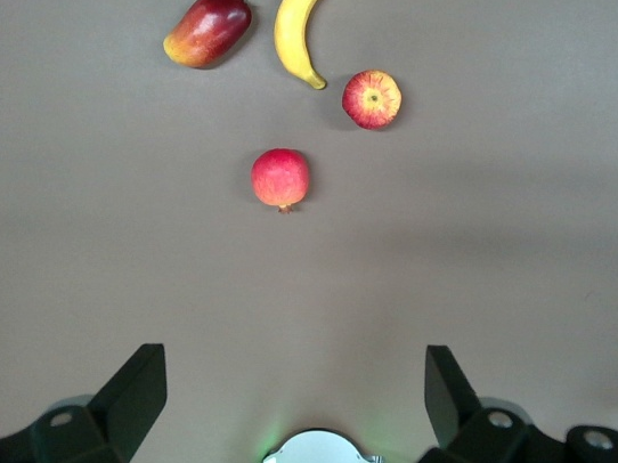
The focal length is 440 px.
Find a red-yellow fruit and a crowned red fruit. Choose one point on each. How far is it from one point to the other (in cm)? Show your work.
Red-yellow fruit: pixel (208, 27), depth: about 54.4 cm
Crowned red fruit: pixel (281, 176), depth: about 56.8 cm
Offset across the image: about 20.3 cm
Depth offset = 56.8 - 54.4 = 2.4 cm
Total distance = sqrt(offset across the image^2 + depth offset^2) = sqrt(20.3^2 + 2.4^2) = 20.4 cm
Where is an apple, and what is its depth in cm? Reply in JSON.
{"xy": [371, 98], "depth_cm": 54.2}
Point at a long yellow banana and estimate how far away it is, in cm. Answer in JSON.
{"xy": [308, 3], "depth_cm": 55.2}
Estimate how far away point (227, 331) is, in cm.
69.5
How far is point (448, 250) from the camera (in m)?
0.644
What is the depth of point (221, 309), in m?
0.688
